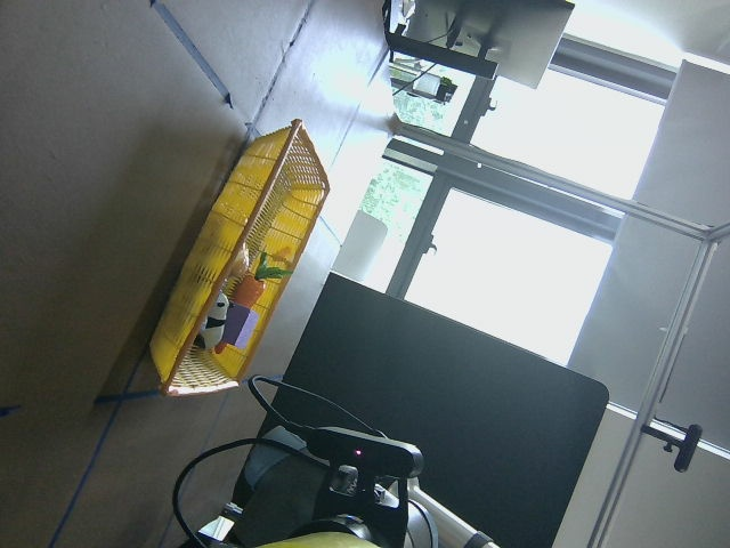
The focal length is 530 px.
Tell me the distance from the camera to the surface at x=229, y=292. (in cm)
87.4
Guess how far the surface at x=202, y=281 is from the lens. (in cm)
68.0
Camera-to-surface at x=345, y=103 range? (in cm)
107.4
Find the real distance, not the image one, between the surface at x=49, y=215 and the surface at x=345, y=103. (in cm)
72.7
